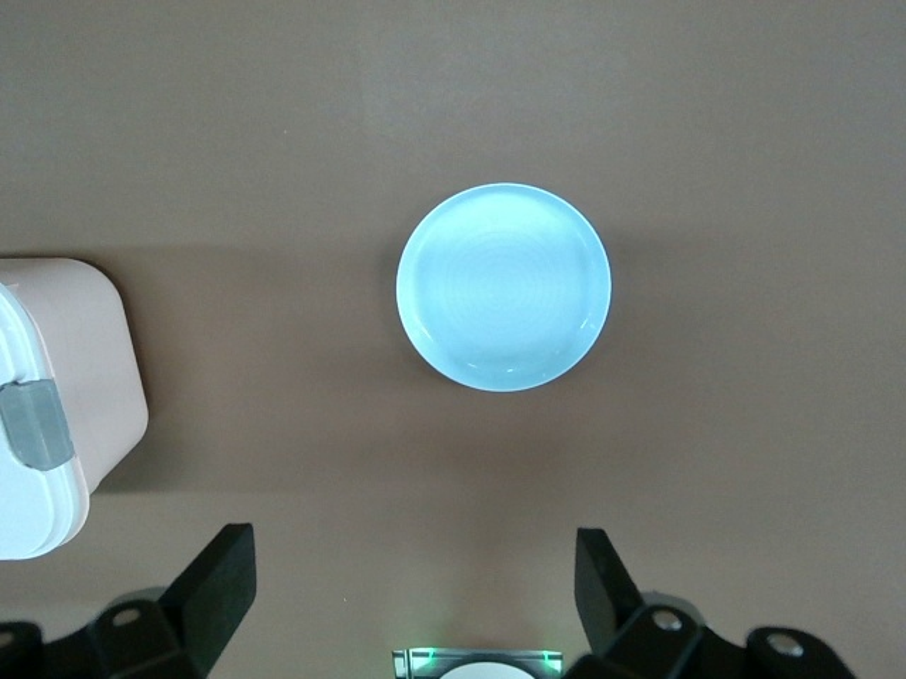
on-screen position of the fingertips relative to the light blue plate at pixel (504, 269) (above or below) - Below.
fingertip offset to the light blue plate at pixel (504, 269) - Right by 0.056 m, up by 0.086 m, forward by 0.327 m.
